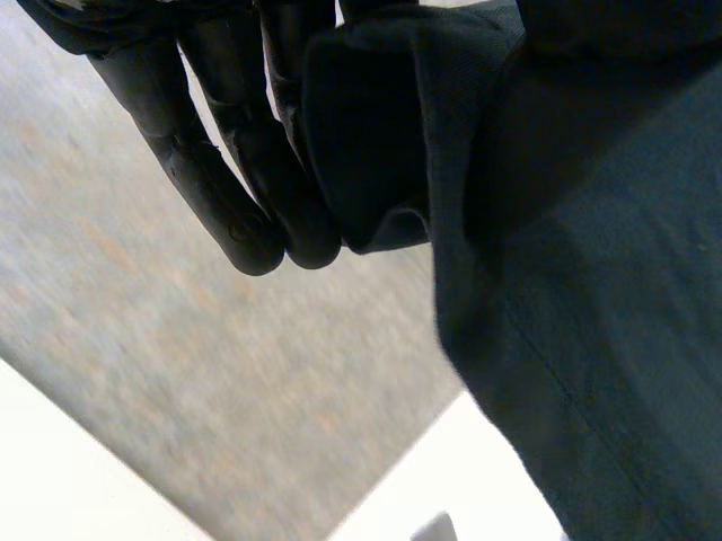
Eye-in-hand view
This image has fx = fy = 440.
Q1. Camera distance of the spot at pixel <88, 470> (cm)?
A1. 63.3cm

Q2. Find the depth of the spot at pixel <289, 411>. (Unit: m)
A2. 0.740m

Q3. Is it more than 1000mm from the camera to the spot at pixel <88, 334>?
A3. no

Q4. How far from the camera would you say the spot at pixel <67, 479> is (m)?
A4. 0.595m

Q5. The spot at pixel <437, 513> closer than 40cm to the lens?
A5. no

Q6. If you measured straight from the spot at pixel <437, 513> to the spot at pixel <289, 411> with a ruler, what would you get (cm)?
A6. 28.3cm

